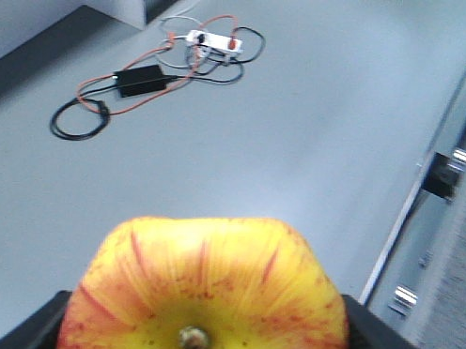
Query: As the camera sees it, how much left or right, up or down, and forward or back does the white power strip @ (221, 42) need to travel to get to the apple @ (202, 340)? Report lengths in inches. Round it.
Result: 2 in left, 28 in down and 70 in back
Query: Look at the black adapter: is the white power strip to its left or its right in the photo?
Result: right
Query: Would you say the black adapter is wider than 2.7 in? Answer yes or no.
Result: yes
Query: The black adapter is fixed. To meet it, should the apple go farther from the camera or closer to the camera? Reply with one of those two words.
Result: farther
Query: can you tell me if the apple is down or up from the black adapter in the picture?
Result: down
